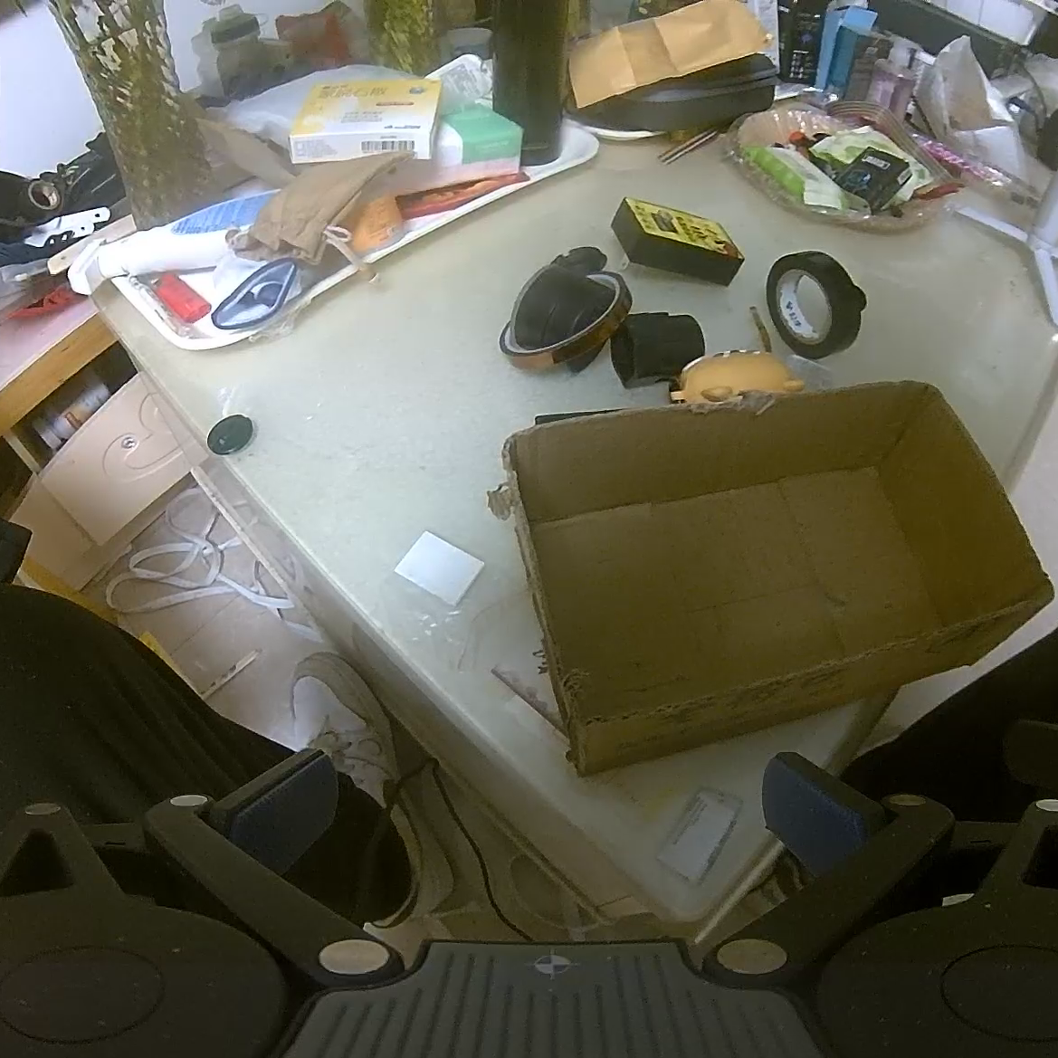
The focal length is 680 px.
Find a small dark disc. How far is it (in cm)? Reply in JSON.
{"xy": [232, 433], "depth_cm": 37.4}
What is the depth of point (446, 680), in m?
0.31
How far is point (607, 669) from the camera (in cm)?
31.1
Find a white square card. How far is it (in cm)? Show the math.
Pixel: (439, 565)
Edges: (424, 592), (452, 544)
Size in the image = sqrt((452 - 424)^2 + (592 - 544)^2) = 56 px
True size ≈ 2.9 cm
Distance from the camera = focal length * true size / size in the image = 680 * 2.9 / 56 = 35.2 cm
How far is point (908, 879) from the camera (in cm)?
7.3
